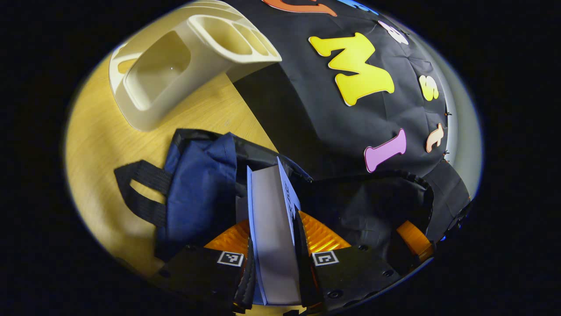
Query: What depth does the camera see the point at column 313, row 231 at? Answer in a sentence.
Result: The point at column 313, row 231 has a depth from the camera of 10.2 centimeters.
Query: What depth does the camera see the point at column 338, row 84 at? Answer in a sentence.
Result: The point at column 338, row 84 has a depth from the camera of 40.7 centimeters.
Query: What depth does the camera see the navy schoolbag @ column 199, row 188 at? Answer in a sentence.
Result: The navy schoolbag @ column 199, row 188 has a depth from the camera of 12.8 centimeters.
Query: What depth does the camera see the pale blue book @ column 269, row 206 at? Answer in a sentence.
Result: The pale blue book @ column 269, row 206 has a depth from the camera of 11.8 centimeters.
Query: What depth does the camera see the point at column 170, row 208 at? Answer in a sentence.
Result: The point at column 170, row 208 has a depth from the camera of 8.9 centimeters.
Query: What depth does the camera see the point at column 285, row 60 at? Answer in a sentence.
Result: The point at column 285, row 60 has a depth from the camera of 35.6 centimeters.
